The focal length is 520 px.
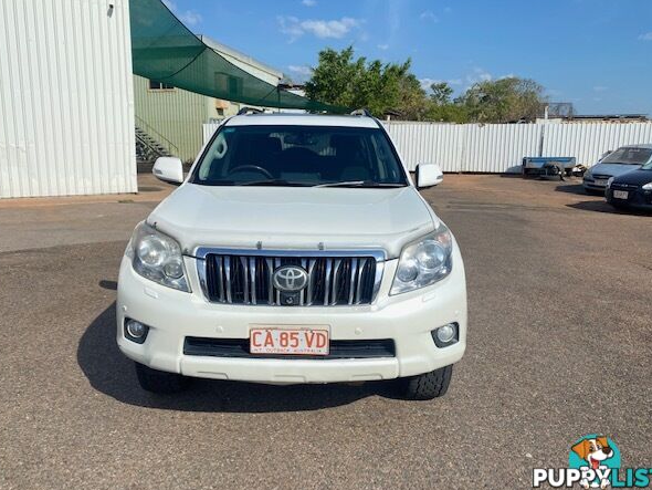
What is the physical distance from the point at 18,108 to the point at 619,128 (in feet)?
69.7

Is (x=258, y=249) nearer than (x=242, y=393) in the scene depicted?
Yes

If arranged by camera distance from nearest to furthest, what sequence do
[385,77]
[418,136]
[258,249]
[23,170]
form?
[258,249] → [23,170] → [418,136] → [385,77]

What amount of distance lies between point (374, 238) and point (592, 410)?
1.70 metres

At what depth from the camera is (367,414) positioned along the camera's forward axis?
2.92 metres

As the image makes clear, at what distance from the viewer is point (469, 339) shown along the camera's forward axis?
13.2ft

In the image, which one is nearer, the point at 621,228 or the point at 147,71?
the point at 621,228

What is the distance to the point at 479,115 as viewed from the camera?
57.4 metres

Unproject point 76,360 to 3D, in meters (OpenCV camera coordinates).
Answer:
(-1.69, 0.78, 3.49)

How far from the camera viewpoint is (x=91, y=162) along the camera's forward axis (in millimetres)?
12094

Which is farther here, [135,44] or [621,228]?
[135,44]

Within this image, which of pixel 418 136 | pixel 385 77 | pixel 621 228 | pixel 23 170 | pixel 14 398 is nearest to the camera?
pixel 14 398

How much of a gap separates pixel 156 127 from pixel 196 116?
7.96ft

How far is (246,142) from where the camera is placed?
4088mm

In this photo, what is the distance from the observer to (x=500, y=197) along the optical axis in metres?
14.8

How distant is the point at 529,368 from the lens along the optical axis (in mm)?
3540

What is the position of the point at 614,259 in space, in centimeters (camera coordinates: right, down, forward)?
(391, 19, 703)

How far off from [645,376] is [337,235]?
2.45 metres

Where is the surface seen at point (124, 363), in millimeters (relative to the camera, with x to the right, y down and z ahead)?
(-1348, 790, 3438)

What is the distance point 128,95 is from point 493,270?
32.5 feet

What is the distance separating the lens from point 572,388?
3274 millimetres

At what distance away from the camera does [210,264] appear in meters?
2.51

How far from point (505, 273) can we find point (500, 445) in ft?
12.1
